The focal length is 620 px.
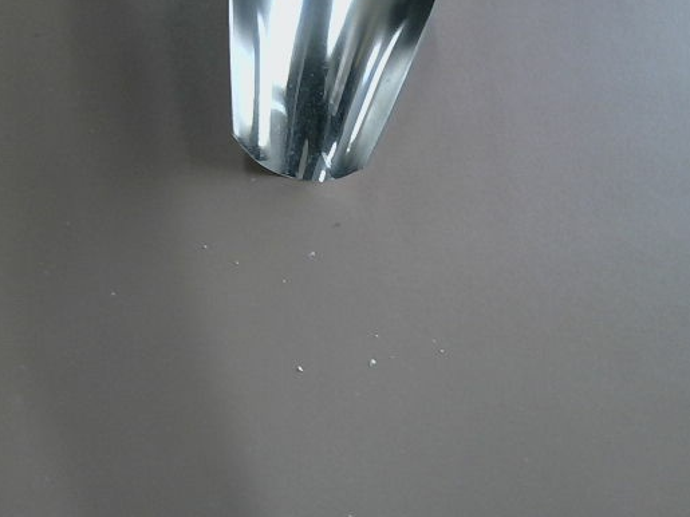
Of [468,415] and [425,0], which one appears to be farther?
[468,415]

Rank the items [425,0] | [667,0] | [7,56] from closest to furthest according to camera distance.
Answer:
[425,0], [7,56], [667,0]

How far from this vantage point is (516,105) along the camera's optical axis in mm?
333

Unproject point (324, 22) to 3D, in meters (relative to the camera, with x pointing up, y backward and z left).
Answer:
(0.115, -0.301, 0.010)

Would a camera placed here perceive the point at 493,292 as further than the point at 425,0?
Yes

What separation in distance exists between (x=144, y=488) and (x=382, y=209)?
7.78 inches

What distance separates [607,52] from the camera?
1.096 ft

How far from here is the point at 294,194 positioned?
1.076 feet

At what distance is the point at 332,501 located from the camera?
34.0 cm

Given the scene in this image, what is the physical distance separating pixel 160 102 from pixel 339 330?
0.152 m

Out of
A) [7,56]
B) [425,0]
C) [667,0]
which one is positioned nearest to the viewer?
[425,0]

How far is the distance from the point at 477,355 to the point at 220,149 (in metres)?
0.177

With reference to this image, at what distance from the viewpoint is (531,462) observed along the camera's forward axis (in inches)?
13.61

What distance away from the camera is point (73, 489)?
33.0 cm

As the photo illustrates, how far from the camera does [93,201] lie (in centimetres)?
32.1

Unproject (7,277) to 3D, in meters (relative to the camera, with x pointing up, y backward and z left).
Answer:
(-0.010, -0.321, 0.176)

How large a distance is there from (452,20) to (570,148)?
0.304 feet

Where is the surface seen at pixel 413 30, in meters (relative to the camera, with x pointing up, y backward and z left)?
(0.110, -0.298, -0.033)

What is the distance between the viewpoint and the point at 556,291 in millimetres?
340

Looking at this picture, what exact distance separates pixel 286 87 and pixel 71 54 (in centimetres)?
11.4

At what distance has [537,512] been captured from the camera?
348 mm
